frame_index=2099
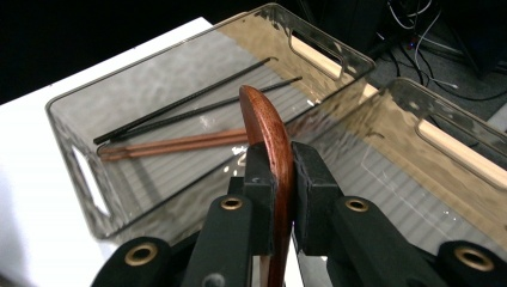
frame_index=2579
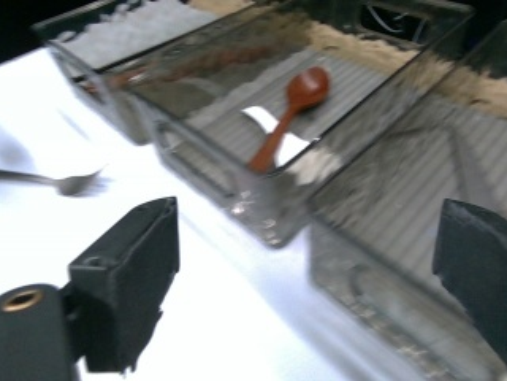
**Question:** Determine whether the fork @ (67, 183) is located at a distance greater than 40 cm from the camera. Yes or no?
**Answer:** no

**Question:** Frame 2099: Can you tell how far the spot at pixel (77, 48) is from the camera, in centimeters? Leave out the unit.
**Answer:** 57.4

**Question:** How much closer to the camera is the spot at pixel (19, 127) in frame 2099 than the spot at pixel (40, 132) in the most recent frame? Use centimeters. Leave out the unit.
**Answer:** 5.2

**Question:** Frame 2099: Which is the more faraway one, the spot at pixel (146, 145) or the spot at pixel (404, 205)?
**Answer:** spot at pixel (146, 145)

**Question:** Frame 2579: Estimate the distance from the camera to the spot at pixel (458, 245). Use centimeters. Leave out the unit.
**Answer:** 8.4

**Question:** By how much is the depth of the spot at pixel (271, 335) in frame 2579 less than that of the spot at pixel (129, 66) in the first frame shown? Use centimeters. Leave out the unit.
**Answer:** 5.3

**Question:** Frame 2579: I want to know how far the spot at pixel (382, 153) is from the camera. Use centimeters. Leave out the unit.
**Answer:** 21.0

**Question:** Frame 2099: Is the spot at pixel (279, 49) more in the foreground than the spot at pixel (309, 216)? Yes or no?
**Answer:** no

